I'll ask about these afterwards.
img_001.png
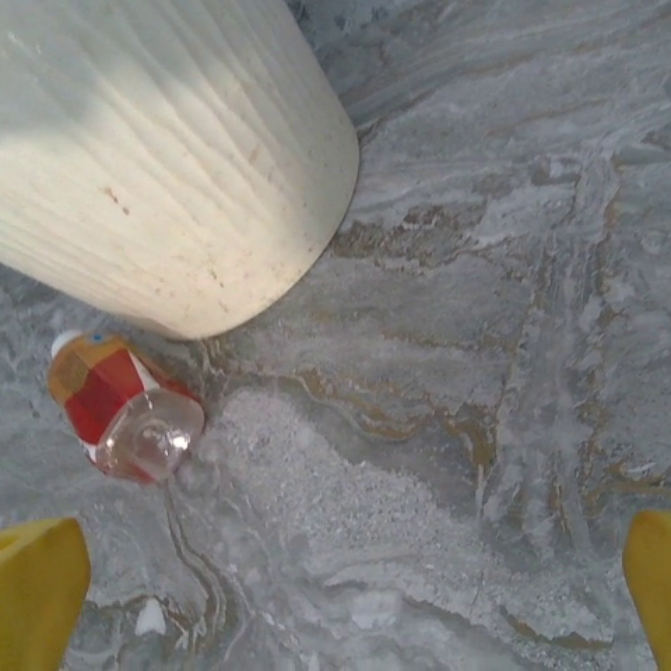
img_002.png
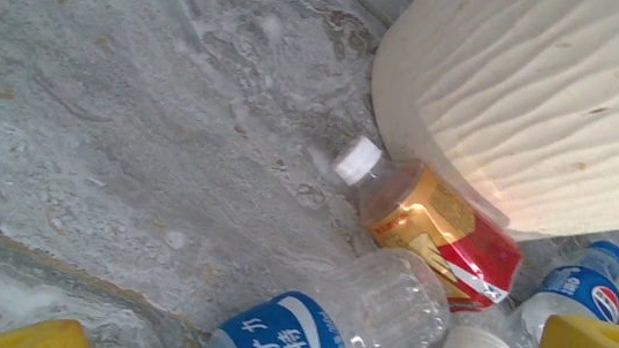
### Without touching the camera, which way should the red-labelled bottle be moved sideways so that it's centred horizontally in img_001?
Right

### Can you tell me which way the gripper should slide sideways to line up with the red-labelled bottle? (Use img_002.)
Right

